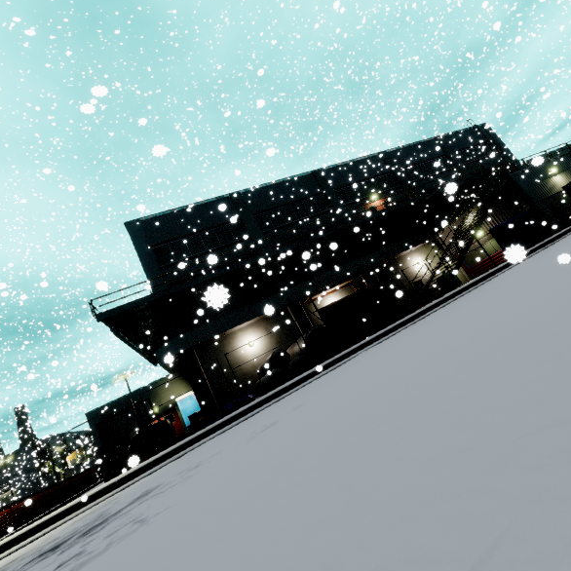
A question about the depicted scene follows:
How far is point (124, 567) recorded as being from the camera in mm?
1922

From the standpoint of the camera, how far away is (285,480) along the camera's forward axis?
1904 millimetres

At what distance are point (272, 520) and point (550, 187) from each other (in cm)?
2892

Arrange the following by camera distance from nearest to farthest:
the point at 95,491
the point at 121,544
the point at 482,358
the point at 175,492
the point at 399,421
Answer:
the point at 399,421 → the point at 482,358 → the point at 121,544 → the point at 175,492 → the point at 95,491

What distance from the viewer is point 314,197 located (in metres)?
27.2

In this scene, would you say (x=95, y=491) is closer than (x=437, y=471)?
No

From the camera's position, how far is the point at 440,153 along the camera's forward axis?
1292 inches

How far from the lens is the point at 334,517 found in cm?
117

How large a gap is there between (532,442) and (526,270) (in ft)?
28.2

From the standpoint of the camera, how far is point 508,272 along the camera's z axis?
11.3 meters

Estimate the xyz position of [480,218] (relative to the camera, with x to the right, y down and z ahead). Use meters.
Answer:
(12.35, -4.23, 19.26)

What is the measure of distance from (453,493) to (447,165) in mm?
38252

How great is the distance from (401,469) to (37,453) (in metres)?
95.1

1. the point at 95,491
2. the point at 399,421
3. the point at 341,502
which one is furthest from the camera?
the point at 95,491

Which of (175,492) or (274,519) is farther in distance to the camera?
(175,492)

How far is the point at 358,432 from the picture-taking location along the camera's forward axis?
2.07 m

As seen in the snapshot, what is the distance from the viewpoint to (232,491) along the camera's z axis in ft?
7.58

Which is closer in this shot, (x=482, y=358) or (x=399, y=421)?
(x=399, y=421)

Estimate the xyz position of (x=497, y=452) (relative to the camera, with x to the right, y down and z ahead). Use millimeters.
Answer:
(708, 556, 1027)

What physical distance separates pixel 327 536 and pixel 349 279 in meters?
22.1

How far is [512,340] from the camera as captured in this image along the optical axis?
2.23 m

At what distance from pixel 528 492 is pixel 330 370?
9286 millimetres

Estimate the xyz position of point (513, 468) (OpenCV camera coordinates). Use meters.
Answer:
(0.68, 0.54, 0.92)
